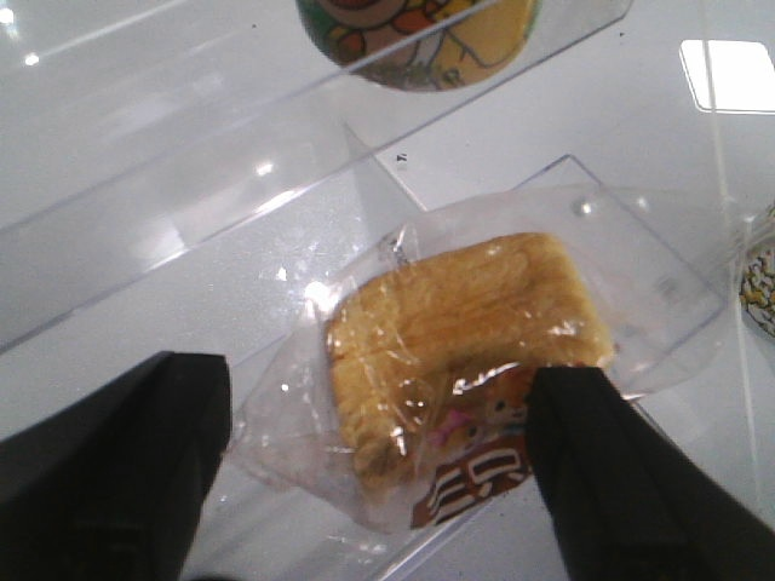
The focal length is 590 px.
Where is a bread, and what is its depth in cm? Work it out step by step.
Pixel: (431, 327)
Edges: (338, 407), (579, 278)
Apparent size = √((579 − 338)² + (407 − 278)²) = 273 px
True size ≈ 6.6 cm
Depth = focal length × true size / apparent size = 590 × 6.6 / 273 = 14.3 cm
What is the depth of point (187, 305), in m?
0.33
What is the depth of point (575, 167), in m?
0.39
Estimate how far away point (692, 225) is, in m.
0.37
